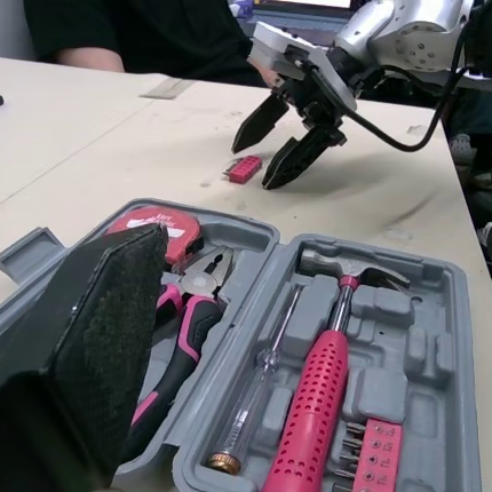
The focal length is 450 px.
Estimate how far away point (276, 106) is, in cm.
44.2
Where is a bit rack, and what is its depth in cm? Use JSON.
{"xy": [367, 454], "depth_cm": 18.5}
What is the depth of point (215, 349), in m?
0.219
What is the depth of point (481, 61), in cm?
35.4
